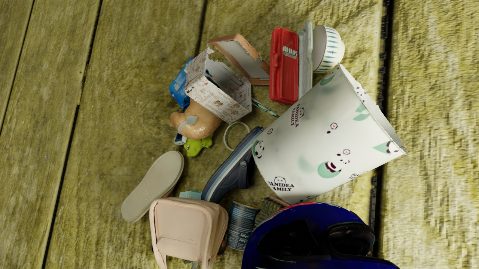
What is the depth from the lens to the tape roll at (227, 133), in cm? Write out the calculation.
Opposite edges: (245, 123), (225, 146)
True span across the line of sight ≈ 8.6 cm
Span in pixels = √((245 - 225)² + (146 - 123)²) = 30 px
Focal length ≈ 340 px
Distance = focal length · true span / span in pixels = 340 · 8.6 / 30 = 97.5 cm
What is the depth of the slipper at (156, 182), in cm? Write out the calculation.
Opposite edges: (180, 152), (127, 221)
True span across the line of sight ≈ 26.7 cm
Span in pixels = √((180 - 127)² + (221 - 152)²) = 87 px
Distance = focal length · true span / span in pixels = 340 · 26.7 / 87 = 104.3 cm
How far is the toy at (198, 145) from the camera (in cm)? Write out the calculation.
Opposite edges: (183, 147), (212, 141)
True span across the line of sight ≈ 8.7 cm
Span in pixels = √((212 - 183)² + (147 - 141)²) = 30 px
Distance = focal length · true span / span in pixels = 340 · 8.7 / 30 = 98.6 cm
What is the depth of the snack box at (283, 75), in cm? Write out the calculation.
Opposite edges: (283, 54), (282, 104)
True span across the line of sight ≈ 13.4 cm
Span in pixels = √((283 - 282)² + (104 - 54)²) = 50 px
Distance = focal length · true span / span in pixels = 340 · 13.4 / 50 = 91.1 cm
